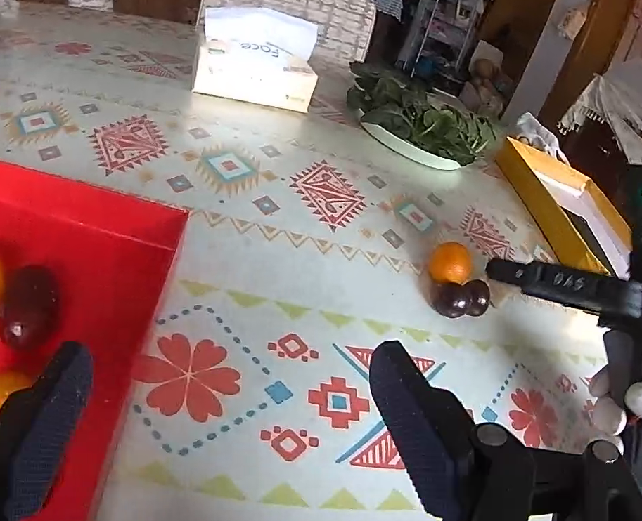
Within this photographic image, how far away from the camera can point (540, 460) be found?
0.249 ft

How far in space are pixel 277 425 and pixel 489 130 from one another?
1.594ft

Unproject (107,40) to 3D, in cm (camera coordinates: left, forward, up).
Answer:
(29.3, 50.2, 31.5)

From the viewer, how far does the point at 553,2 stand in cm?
251.1

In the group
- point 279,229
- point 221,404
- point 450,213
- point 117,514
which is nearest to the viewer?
point 117,514

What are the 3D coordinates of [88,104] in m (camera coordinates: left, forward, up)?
(0.225, 0.361, 0.154)

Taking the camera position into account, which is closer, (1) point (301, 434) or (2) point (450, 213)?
(1) point (301, 434)

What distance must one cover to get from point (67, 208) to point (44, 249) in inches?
1.28

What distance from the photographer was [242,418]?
0.209m

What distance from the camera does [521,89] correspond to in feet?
9.618

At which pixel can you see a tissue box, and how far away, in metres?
(254, 69), 0.441 metres

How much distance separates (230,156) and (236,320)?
18.3 centimetres

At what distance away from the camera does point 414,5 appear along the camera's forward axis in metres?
3.605

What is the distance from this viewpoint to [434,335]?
30.6 centimetres

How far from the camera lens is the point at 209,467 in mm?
183

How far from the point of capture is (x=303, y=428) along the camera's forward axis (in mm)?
218

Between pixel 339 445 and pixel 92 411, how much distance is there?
0.128 meters

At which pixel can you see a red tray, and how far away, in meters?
[121,310], 0.221 meters

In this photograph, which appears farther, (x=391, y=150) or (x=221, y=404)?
(x=391, y=150)
